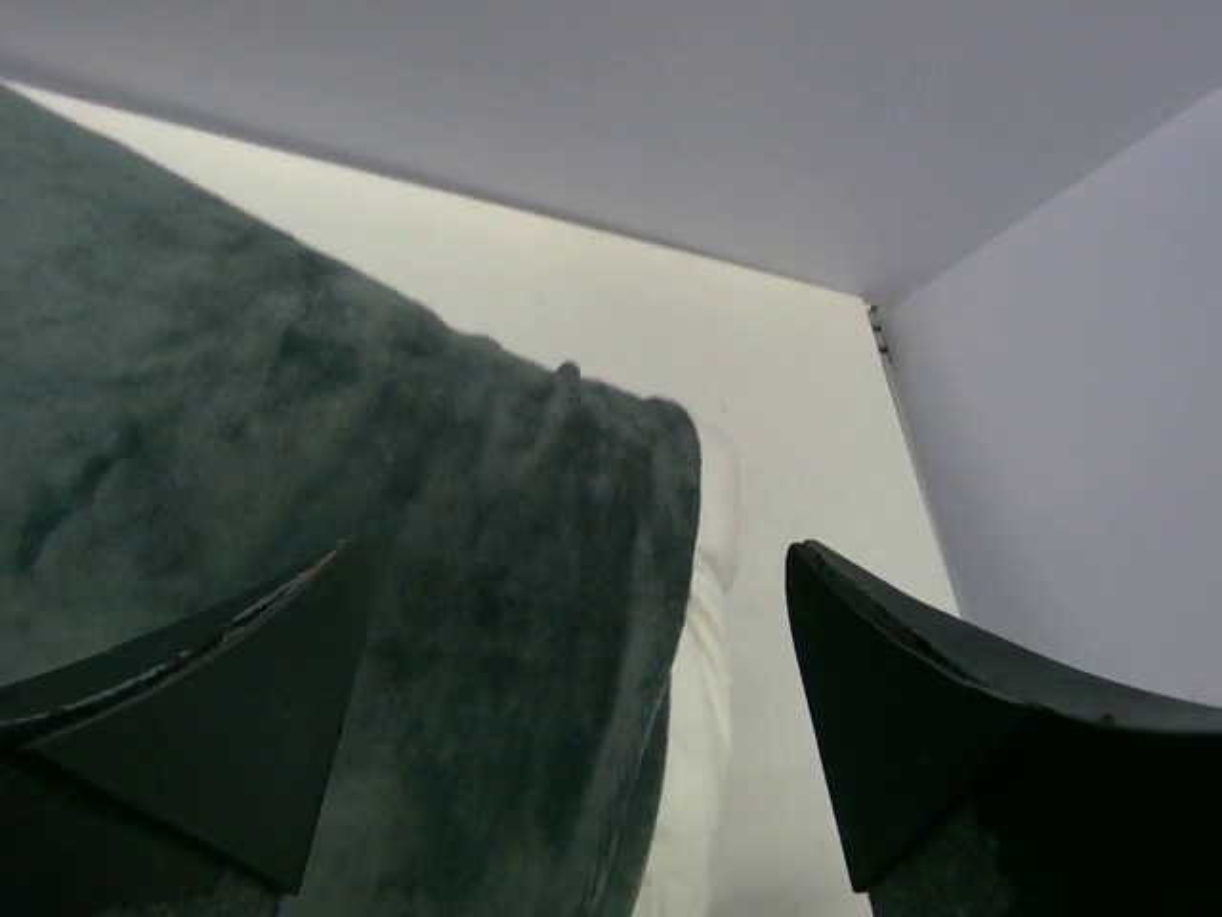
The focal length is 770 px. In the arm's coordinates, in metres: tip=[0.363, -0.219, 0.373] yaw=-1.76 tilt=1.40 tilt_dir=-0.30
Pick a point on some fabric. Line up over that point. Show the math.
Fabric: pixel (516, 721)
Where the gripper would land: (266, 748)
Offset right in the image ≈ 0.060 m
Offset up in the image ≈ -0.006 m, after correcting for the viewing angle (in raw pixels, the point is above the landing spot)
Image right, in the arm's axes = (cos(yaw), sin(yaw)) = (cos(-1.76), sin(-1.76)) = (-0.188, -0.982)
Image up, in the arm's axes = (-sin(yaw), cos(yaw)) = (0.982, -0.188)
Move = offset right × image right + offset up × image up = 0.060 × (-0.188, -0.982) + (-0.006) × (0.982, -0.188) = (-0.017, -0.058) m
Target = tip + move = (0.363, -0.219) + (-0.017, -0.058) = (0.346, -0.277) m
Length of the move = √((-0.017)² + (-0.058)²) = 0.060 m
Lined up before moving (within 0.02 m)? 0.060 ≥ 0.02, so no
